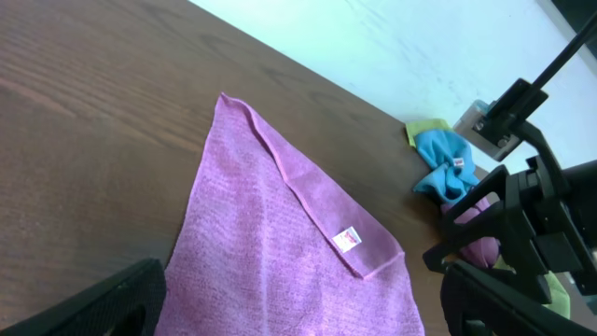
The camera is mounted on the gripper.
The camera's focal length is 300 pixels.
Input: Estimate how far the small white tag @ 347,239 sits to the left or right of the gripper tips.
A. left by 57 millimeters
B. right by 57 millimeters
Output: B
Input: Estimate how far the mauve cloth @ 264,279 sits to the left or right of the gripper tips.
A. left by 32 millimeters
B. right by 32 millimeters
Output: A
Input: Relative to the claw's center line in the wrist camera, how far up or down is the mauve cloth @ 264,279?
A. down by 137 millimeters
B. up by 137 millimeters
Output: A
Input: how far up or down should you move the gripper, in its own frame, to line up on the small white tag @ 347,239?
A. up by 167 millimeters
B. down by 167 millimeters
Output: B
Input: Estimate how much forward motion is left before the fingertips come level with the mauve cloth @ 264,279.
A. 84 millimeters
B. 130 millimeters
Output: B
